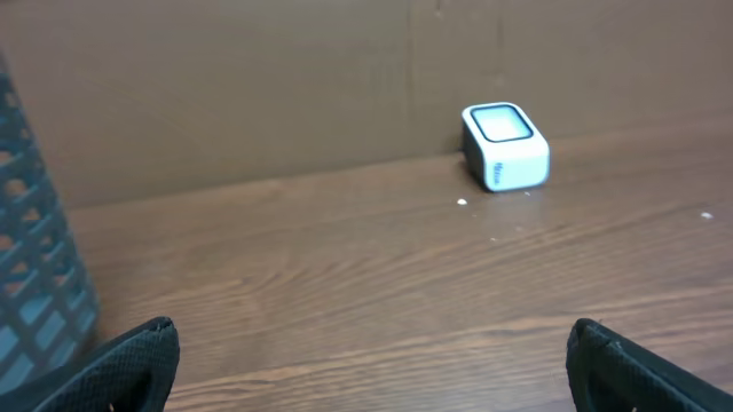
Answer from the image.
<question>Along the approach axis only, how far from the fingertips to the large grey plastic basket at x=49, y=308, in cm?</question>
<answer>12.4</answer>
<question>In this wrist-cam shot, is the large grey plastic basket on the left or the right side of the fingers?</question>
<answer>left</answer>
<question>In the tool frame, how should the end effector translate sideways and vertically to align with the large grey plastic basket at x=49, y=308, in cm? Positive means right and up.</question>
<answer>[-21.7, -10.1]</answer>
